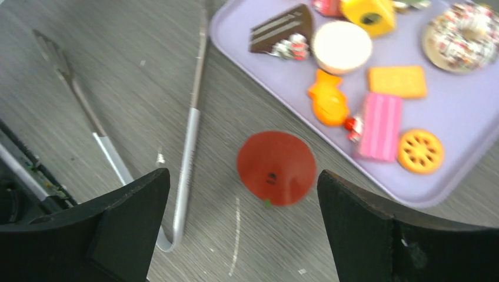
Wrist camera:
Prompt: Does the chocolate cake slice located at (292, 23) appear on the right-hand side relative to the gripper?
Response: yes

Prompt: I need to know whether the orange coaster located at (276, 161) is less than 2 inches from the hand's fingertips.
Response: no

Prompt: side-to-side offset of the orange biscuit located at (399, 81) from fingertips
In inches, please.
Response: Just about 6.5 inches to the right.

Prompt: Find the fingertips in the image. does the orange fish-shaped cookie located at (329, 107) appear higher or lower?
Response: In the image, the orange fish-shaped cookie located at (329, 107) appears higher than the fingertips.

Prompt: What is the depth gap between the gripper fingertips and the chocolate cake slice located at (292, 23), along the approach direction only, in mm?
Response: Around 174 millimetres to go.

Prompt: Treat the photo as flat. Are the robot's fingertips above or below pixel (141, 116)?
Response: The robot's fingertips appear below pixel (141, 116) in the photo.

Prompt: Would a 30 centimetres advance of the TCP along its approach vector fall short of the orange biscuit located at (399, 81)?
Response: no

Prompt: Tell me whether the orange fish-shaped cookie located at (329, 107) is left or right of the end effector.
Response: The answer is right.

